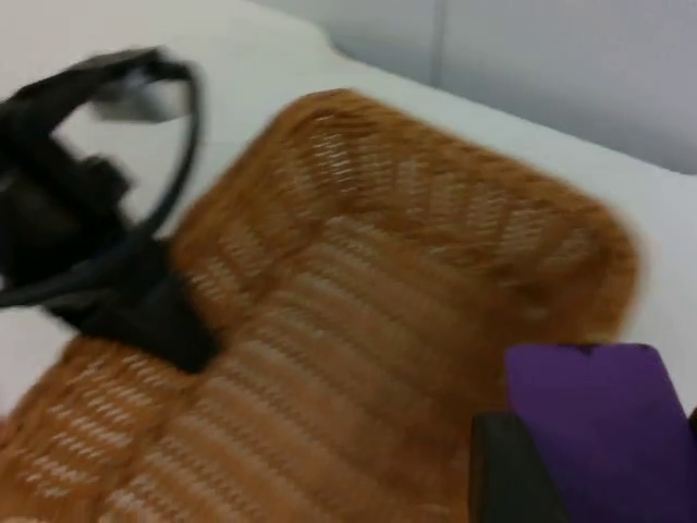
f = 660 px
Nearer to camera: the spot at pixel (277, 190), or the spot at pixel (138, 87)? the spot at pixel (138, 87)
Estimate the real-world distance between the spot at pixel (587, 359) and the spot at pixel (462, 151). about 32.8 centimeters
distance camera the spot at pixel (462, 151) about 44.1 centimeters
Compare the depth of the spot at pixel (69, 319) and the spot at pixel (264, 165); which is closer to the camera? the spot at pixel (69, 319)
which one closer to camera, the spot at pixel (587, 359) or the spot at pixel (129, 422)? the spot at pixel (587, 359)
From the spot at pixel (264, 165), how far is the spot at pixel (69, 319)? about 19.6 centimeters
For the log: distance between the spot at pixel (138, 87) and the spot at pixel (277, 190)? about 16.2 centimeters
